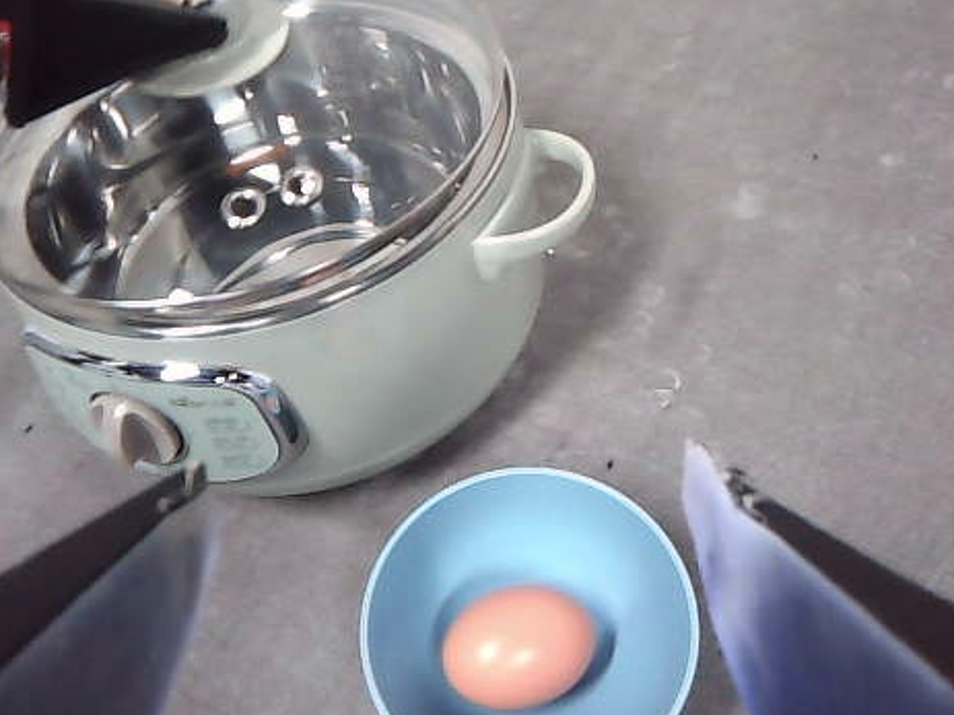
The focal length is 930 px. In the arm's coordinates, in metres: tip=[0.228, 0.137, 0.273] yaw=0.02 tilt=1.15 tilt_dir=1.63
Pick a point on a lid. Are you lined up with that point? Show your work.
Lid: pixel (336, 85)
Where the gripper would land if lowered straight down: below the picture
Gap right in the picture: about -0.073 m
Gap up in the picture: about 0.333 m
Picture right, in the arm's axes = (cos(yaw), sin(yaw)) = (cos(0.02), sin(0.02)) = (1.000, 0.020)
Picture up, in the arm's axes = (-sin(yaw), cos(yaw)) = (-0.020, 1.000)
Move = gap right * picture right + gap up * picture up = -0.073 * (1.000, 0.020) + 0.333 * (-0.020, 1.000) = (-0.080, 0.332) m
New position = tip + move = (0.228, 0.137) + (-0.080, 0.332) = (0.148, 0.469) m
Distance to move = sqrt((-0.080)^2 + 0.332^2) = 0.342 m
Lined up (within 0.02 m)? 0.342 >= 0.02, so no
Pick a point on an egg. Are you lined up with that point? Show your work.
Egg: pixel (518, 648)
Where the gripper would land if lowered straight down: below the picture
Gap right in the picture: about 0.003 m
Gap up in the picture: about 0.074 m
Picture right, in the arm's axes = (cos(yaw), sin(yaw)) = (cos(0.02), sin(0.02)) = (1.000, 0.020)
Picture up, in the arm's axes = (-sin(yaw), cos(yaw)) = (-0.020, 1.000)
Move = gap right * picture right + gap up * picture up = 0.003 * (1.000, 0.020) + 0.074 * (-0.020, 1.000) = (0.002, 0.074) m
New position = tip + move = (0.228, 0.137) + (0.002, 0.074) = (0.230, 0.211) m
Distance to move = sqrt(0.002^2 + 0.074^2) = 0.074 m
Lined up (within 0.02 m)? 0.074 >= 0.02, so no
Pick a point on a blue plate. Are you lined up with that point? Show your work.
Blue plate: pixel (637, 608)
Where the gripper would land if lowered straight down: below the picture
Gap right in the picture: about 0.050 m
Gap up in the picture: about 0.094 m
Picture right, in the arm's axes = (cos(yaw), sin(yaw)) = (cos(0.02), sin(0.02)) = (1.000, 0.020)
Picture up, in the arm's axes = (-sin(yaw), cos(yaw)) = (-0.020, 1.000)
Move = gap right * picture right + gap up * picture up = 0.050 * (1.000, 0.020) + 0.094 * (-0.020, 1.000) = (0.048, 0.095) m
New position = tip + move = (0.228, 0.137) + (0.048, 0.095) = (0.276, 0.232) m
Distance to move = sqrt(0.048^2 + 0.095^2) = 0.106 m
Lined up (within 0.02 m)? 0.106 >= 0.02, so no
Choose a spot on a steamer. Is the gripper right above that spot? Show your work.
Steamer: pixel (400, 351)
Where the gripper would land if lowered straight down: below the picture
Gap right in the picture: about -0.036 m
Gap up in the picture: about 0.167 m
Picture right, in the arm's axes = (cos(yaw), sin(yaw)) = (cos(0.02), sin(0.02)) = (1.000, 0.020)
Picture up, in the arm's axes = (-sin(yaw), cos(yaw)) = (-0.020, 1.000)
Move = gap right * picture right + gap up * picture up = -0.036 * (1.000, 0.020) + 0.167 * (-0.020, 1.000) = (-0.039, 0.166) m
New position = tip + move = (0.228, 0.137) + (-0.039, 0.166) = (0.189, 0.303) m
Distance to move = sqrt((-0.039)^2 + 0.166^2) = 0.171 m
Lined up (within 0.02 m)? 0.171 >= 0.02, so no
